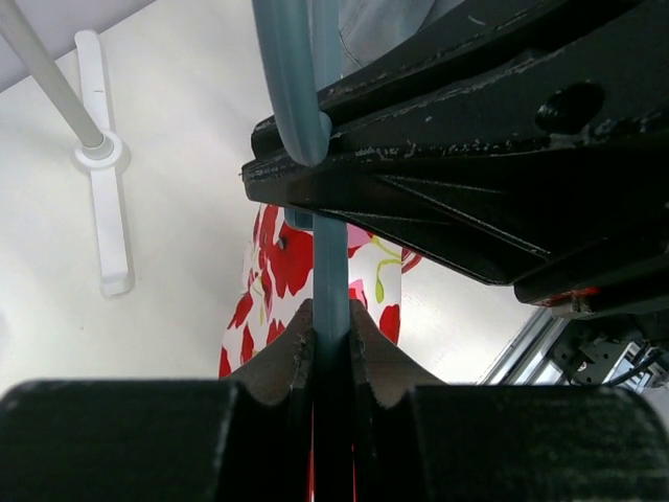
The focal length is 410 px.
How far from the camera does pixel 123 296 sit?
1.555ft

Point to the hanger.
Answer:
(330,261)

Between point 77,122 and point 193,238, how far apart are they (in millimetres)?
176

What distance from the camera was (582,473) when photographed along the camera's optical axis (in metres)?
0.029

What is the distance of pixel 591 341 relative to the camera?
19.90 inches

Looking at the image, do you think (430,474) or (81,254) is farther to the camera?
(81,254)

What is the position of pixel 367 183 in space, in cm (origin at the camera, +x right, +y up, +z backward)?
(0.7, 1.5, -8.8)

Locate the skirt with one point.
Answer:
(280,261)

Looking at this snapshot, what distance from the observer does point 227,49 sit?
23.16 inches

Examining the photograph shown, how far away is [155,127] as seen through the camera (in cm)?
54.3

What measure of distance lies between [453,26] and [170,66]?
0.595 m

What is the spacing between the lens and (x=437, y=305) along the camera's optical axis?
51.4 centimetres

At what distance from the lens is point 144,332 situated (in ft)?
1.524

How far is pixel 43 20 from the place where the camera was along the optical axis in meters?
0.515

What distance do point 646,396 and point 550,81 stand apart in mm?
607

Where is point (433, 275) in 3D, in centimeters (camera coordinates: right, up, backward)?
(12.5, -3.1, -52.4)

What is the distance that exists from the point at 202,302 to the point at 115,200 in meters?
0.165

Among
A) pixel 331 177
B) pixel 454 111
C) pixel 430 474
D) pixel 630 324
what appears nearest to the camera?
pixel 430 474

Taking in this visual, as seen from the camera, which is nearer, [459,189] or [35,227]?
[459,189]
